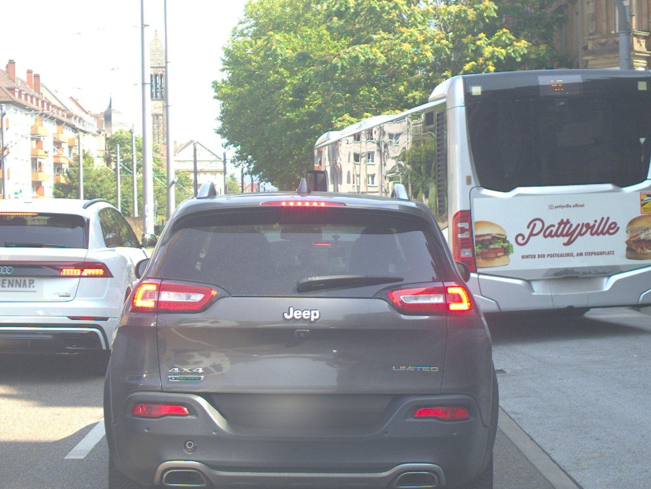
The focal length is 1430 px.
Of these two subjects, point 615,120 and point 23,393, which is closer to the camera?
point 23,393

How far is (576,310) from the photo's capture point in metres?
15.7

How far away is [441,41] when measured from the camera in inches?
2453

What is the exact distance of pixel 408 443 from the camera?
19.9 feet

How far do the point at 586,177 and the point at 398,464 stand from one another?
1003cm

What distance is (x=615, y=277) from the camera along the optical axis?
15.7 metres

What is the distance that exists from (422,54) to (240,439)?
5666 cm

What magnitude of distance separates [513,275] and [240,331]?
385 inches

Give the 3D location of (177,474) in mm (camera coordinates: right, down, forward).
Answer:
(-631, 971, 6077)

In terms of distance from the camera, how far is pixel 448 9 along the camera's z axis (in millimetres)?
62700

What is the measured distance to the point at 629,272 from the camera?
1575 centimetres

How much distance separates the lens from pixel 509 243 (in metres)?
15.5

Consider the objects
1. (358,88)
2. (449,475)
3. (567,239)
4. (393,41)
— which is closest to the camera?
(449,475)

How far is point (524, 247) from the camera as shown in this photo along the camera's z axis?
15.5m

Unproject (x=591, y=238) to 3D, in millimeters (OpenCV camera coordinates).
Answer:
(2901, -65, 15641)

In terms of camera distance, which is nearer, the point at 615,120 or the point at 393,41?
the point at 615,120

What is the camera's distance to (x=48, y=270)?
12495 millimetres

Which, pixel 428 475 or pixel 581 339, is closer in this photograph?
pixel 428 475

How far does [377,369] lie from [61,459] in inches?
135

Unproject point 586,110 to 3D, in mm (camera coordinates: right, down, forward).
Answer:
(2840, -1449, 15611)

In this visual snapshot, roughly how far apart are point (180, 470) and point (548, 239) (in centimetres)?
1003

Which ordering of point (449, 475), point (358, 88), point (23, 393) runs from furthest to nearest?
point (358, 88) → point (23, 393) → point (449, 475)

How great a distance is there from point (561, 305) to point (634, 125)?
7.12 feet
